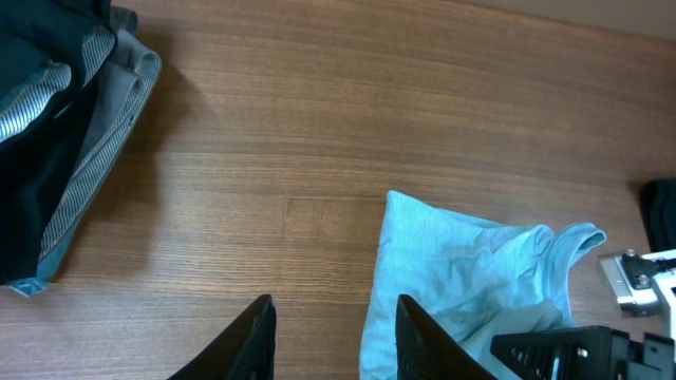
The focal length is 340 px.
To reach the black cloth at pixel column 50, row 24, the blue cloth at pixel column 480, row 268 would have to move horizontally in the image, toward the left.
The vertical direction in the picture that takes the blue cloth at pixel column 480, row 268 to the black cloth at pixel column 50, row 24 is up.
